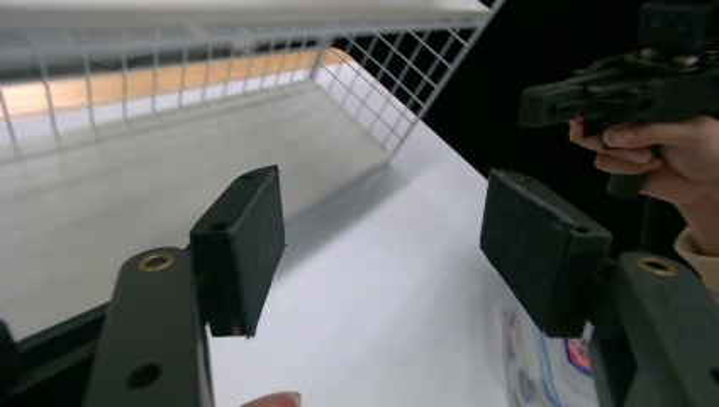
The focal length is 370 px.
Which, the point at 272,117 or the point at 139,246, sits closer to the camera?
the point at 139,246

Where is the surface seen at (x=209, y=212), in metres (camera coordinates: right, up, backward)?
(-0.034, -0.002, -0.082)

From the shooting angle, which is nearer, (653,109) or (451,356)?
(653,109)

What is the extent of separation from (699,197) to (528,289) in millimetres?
321

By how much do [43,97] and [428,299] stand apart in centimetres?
37.1

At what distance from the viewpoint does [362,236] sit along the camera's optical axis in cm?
36.8

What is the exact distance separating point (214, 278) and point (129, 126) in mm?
296

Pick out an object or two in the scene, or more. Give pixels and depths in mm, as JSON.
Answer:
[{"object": "small container", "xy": [551, 363], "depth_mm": 303}]

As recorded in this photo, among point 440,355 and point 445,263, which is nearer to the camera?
point 440,355

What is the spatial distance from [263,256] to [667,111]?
285mm

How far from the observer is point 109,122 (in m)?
0.303

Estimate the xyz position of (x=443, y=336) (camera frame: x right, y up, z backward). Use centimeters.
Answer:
(7.7, -12.2, -33.6)

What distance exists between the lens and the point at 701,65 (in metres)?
0.244

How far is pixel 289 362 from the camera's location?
0.262 metres

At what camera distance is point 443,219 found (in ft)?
1.459

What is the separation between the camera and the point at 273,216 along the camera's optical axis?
0.103 meters

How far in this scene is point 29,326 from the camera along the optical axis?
20.0 cm

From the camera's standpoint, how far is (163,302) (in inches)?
2.38
